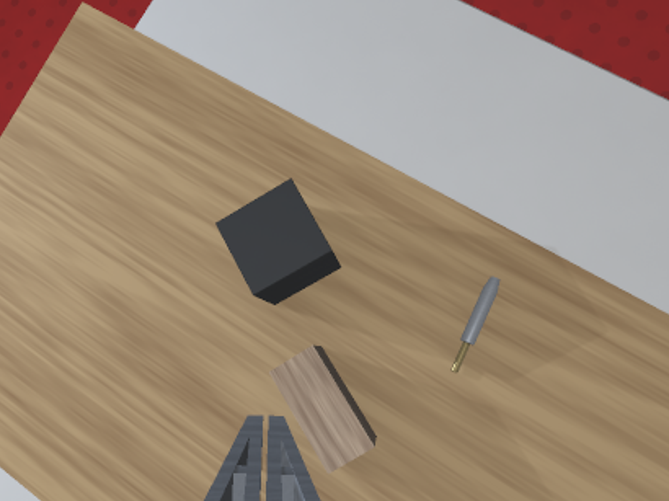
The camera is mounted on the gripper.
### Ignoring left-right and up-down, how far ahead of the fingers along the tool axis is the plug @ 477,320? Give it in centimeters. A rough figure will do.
~19 cm.

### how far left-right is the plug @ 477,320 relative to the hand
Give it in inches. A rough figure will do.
Right: 4 in.

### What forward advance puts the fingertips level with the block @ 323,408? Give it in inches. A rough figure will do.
~6 in.

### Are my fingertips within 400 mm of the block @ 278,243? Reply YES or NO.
YES.

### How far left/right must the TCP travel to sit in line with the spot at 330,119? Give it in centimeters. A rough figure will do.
Right: 4 cm.

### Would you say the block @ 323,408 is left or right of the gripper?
Right.

